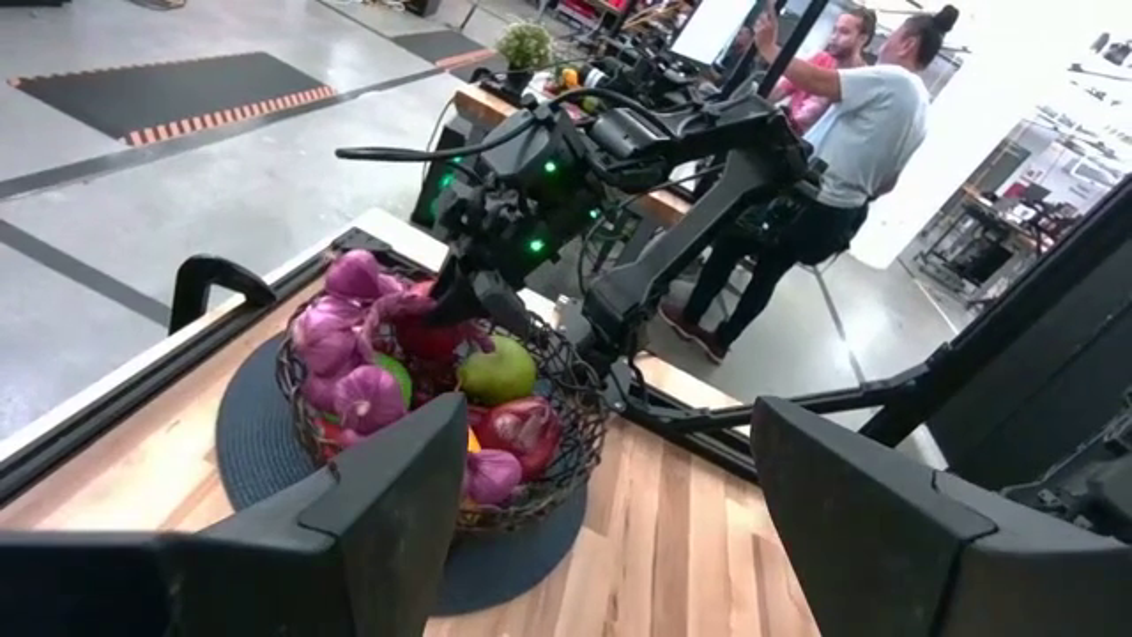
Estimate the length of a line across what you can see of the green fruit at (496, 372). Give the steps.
Actual span ≈ 6.0 cm
Edges: (479, 352), (517, 397)
Apparent span = √((517 - 479)² + (397 - 352)²) = 59 px
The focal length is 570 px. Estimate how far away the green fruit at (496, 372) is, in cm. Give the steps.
Distance from the camera = focal length · actual span / apparent span = 570 · 6.0 / 59 = 58.0 cm
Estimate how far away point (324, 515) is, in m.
0.06
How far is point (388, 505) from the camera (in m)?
0.07
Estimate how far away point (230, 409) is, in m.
0.52
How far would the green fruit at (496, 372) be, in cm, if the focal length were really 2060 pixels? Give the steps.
Distance from the camera = focal length · actual span / apparent span = 2060 · 6.0 / 59 = 209.5 cm
